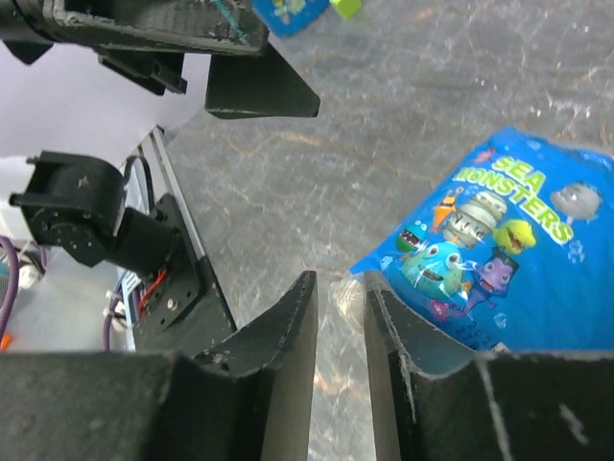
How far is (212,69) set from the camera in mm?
272

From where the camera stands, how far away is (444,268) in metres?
0.14

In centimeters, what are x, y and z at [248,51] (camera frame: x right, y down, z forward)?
(-2.3, -7.3, 17.2)

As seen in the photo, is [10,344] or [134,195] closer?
[134,195]

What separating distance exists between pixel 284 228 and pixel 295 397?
1.027 feet

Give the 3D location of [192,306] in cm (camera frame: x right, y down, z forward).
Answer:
(-11.1, 7.5, 41.5)

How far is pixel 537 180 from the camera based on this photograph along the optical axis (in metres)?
0.14

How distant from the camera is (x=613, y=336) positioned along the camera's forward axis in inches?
4.92

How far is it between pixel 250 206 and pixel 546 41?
303mm

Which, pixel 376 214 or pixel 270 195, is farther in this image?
pixel 270 195

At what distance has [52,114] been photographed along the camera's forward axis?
648 mm

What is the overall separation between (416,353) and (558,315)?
0.268 feet

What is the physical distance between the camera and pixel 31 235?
1.278 feet

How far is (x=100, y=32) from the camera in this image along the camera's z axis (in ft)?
0.58

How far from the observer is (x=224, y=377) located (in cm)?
4.3

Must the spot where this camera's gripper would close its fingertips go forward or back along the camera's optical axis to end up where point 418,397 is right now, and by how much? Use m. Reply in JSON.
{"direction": "back", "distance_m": 0.102}

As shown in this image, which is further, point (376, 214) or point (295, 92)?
point (376, 214)

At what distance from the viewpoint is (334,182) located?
37.5 cm

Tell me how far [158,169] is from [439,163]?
44.9 cm

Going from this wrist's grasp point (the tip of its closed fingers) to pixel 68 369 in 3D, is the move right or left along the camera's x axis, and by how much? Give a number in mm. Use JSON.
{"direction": "left", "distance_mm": 32}

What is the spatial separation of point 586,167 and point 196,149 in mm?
519

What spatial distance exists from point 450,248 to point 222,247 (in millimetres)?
327

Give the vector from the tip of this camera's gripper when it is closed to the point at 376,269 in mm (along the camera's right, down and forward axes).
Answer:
(14, -3, 5)

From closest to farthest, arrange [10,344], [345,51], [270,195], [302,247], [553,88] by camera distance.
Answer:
[553,88]
[302,247]
[270,195]
[345,51]
[10,344]

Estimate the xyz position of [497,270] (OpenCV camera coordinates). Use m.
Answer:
(0.064, 0.013, 0.134)

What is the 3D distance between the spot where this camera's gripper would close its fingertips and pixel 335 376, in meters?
0.16

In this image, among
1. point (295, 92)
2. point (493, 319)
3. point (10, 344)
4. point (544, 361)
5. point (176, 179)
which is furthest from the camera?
point (10, 344)
